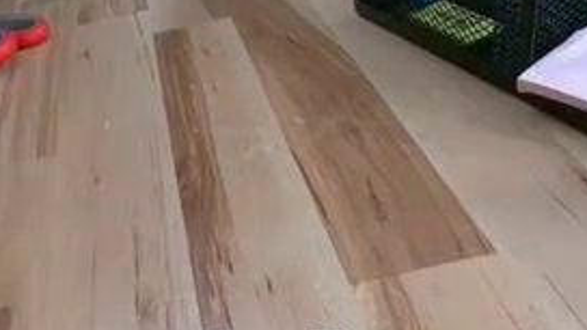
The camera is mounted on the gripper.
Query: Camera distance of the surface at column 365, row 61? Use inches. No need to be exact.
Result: Around 13in.
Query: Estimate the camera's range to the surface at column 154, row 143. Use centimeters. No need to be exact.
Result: It's about 28cm away.
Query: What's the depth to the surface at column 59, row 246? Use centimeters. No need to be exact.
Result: I'd estimate 23cm.
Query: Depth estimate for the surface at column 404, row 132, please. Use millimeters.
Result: Depth: 272mm.
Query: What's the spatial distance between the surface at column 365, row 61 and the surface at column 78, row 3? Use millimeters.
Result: Close to 218mm.
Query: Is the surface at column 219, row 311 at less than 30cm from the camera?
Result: yes
